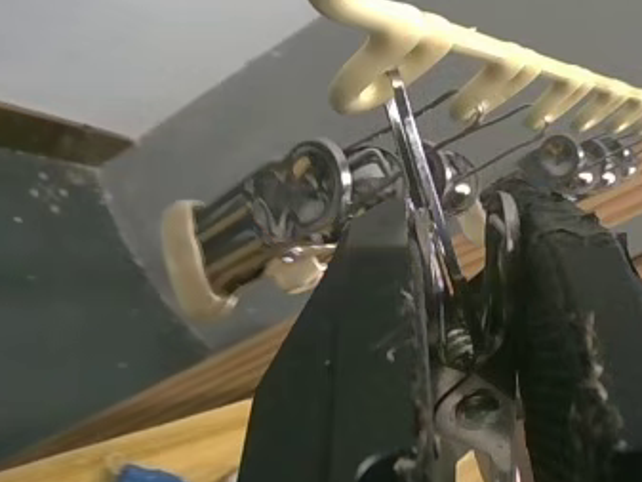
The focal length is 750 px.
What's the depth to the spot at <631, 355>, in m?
~0.064 m

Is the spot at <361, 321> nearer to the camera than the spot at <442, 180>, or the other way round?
The spot at <361, 321>

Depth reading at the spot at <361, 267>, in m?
~0.077 m

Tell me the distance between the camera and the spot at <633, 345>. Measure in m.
~0.064 m

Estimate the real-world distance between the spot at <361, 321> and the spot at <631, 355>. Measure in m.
~0.024 m

